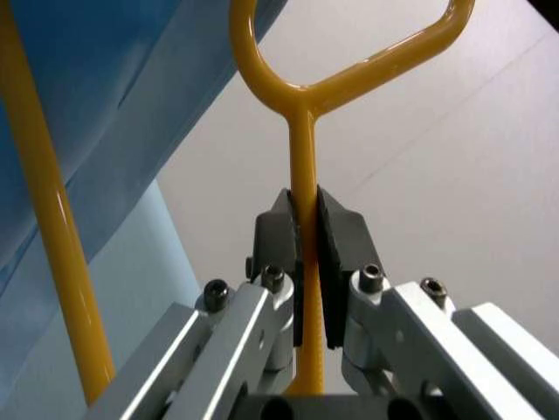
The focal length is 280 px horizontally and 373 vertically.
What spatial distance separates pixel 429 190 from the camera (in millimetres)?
719

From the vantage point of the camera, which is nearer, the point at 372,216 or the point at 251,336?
the point at 251,336

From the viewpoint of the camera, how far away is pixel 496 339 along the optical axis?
0.067m

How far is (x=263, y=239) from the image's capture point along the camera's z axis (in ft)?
0.339

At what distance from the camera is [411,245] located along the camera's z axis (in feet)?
2.223

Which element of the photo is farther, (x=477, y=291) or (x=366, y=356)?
(x=477, y=291)

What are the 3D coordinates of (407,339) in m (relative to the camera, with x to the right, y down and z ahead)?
(0.032, 0.024, 0.070)

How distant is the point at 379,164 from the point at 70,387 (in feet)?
2.365

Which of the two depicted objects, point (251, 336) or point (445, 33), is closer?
point (251, 336)

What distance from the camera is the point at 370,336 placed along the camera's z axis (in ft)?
0.281

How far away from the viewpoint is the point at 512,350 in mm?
63

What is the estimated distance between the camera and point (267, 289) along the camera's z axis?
8.7 cm

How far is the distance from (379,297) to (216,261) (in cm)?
60.9

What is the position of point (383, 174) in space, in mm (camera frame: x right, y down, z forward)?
(267, -70, 719)

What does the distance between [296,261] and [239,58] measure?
0.071m

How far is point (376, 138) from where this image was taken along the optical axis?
74.9cm

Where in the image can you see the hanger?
[301, 148]

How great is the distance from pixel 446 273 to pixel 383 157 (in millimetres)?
255
